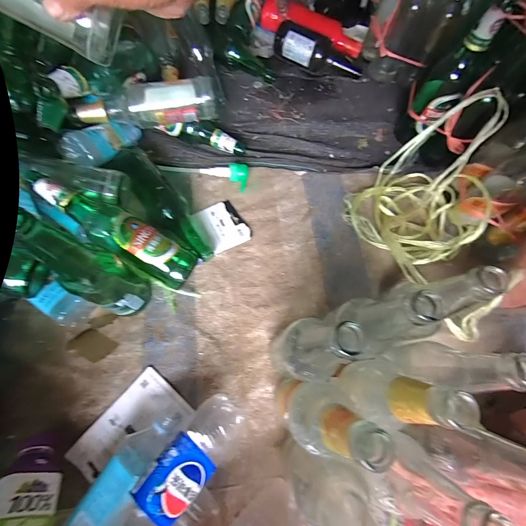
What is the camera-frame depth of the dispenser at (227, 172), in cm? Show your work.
Edge pixels: (158, 166), (245, 188)
Real size parallel to the image plane ≈ 18.0 cm
Size in the image = √((245 - 158)² + (188 - 166)²) = 90 px
Focal length ≈ 270 px
Distance from the camera = focal length · real size / size in the image = 270 · 18.0 / 90 = 54.0 cm
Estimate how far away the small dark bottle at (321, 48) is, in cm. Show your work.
Edge pixels: (275, 35), (362, 74)
Real size parallel to the image plane ≈ 23.0 cm
Size in the image = √((362 - 275)² + (74 - 35)²) = 95 px
Distance from the camera = focal length · real size / size in the image = 270 · 23.0 / 95 = 65.4 cm
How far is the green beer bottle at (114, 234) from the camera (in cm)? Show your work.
Edge pixels: (32, 184), (191, 273)
Real size parallel to the image plane ≈ 28.5 cm
Size in the image = √((191 - 32)² + (273 - 184)²) = 182 px
Distance from the camera = focal length · real size / size in the image = 270 · 28.5 / 182 = 42.3 cm
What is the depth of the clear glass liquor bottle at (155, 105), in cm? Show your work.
Edge pixels: (75, 113), (217, 98)
Real size parallel to the image plane ≈ 26.1 cm
Size in the image = √((217 - 75)² + (113 - 98)²) = 143 px
Distance from the camera = focal length · real size / size in the image = 270 · 26.1 / 143 = 49.3 cm
